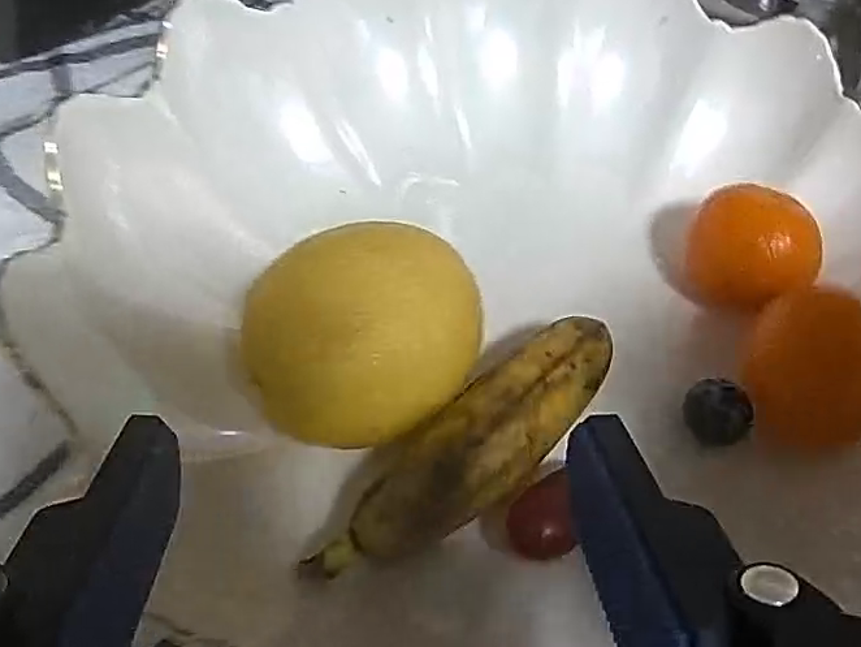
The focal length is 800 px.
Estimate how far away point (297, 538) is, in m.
0.180
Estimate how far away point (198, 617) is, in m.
0.126
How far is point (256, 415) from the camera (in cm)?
20.5
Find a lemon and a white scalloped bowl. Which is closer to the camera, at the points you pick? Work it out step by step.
Lemon: pixel (363, 326), depth ≈ 17.8 cm
White scalloped bowl: pixel (528, 113), depth ≈ 29.3 cm
Comparison: 17.8 < 29.3
Closer: lemon
